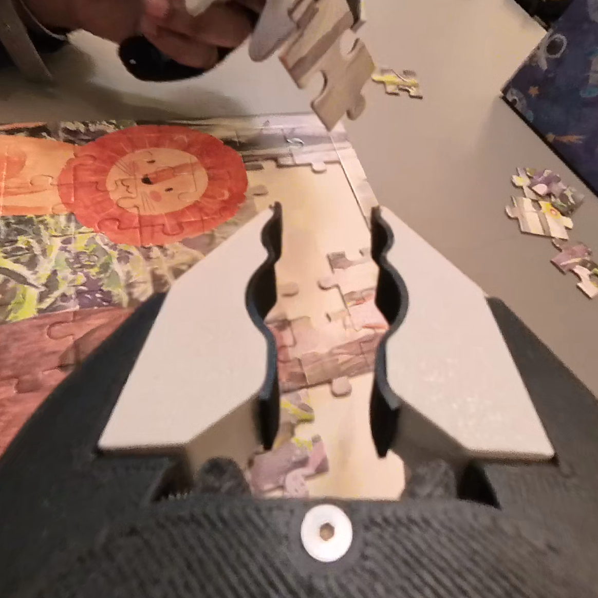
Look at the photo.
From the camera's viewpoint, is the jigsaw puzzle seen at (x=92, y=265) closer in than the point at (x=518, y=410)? no
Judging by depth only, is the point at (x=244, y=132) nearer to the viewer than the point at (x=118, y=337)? no
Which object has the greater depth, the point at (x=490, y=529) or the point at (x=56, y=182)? the point at (x=56, y=182)
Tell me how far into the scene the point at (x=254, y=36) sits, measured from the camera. 18.3 centimeters
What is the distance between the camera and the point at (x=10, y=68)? 26.1 centimeters
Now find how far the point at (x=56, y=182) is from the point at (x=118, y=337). 18.4 centimeters
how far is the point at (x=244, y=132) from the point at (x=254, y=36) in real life 8.4 centimeters
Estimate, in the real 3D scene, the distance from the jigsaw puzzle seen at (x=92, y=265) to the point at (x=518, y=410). 19.9 centimeters
